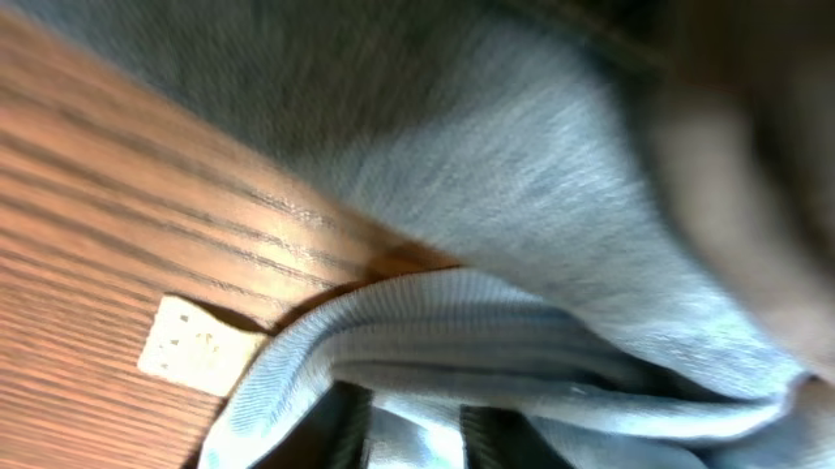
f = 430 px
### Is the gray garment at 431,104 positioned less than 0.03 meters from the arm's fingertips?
no

